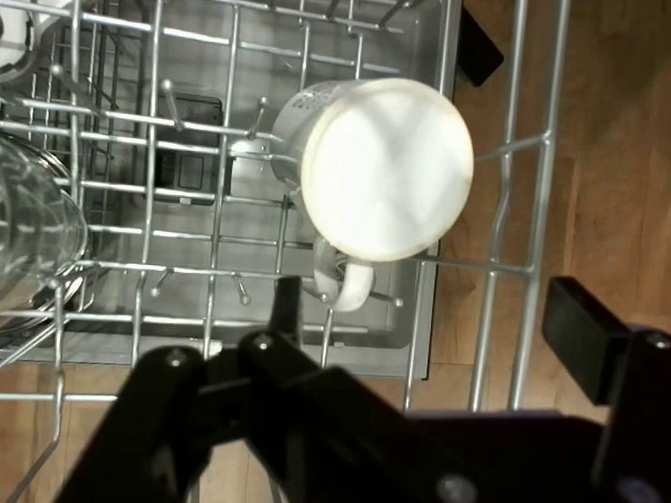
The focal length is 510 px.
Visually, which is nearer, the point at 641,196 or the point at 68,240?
the point at 68,240

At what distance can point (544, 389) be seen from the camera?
3.425 feet

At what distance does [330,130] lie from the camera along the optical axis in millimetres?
214

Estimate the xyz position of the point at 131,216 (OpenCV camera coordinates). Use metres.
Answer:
(-0.275, -0.047, 0.688)

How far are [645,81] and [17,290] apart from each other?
1.205m

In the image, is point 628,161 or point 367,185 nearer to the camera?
point 367,185

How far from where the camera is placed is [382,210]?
9.01 inches

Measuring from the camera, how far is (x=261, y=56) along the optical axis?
708 millimetres

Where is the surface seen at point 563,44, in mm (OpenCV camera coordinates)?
(88, -80, 198)

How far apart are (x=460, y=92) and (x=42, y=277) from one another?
86.6 cm

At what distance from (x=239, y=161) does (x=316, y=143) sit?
1.690 feet

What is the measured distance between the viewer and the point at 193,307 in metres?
0.701

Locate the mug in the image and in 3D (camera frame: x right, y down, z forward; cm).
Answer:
(386,171), at (2.2, -3.5, 22.4)

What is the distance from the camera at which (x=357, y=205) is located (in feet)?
0.741

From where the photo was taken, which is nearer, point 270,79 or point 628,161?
point 270,79

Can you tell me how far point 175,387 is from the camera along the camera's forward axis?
0.101 m

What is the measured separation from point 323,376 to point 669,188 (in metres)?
1.216

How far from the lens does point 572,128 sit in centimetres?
102.6
